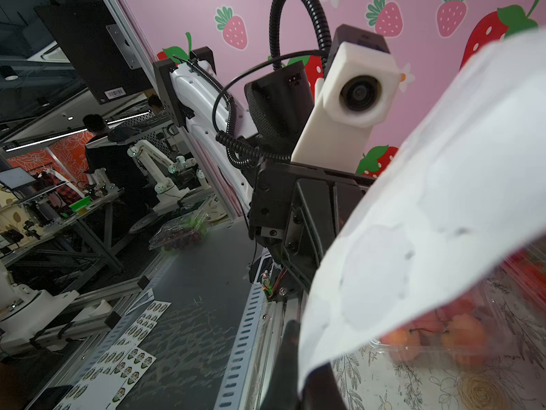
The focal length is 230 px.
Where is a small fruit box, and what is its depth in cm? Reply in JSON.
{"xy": [457, 335], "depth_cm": 24.1}
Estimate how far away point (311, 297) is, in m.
0.095
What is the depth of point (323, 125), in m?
0.147
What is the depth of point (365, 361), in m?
0.290
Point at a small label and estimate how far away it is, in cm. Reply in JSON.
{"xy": [117, 92], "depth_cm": 70.6}
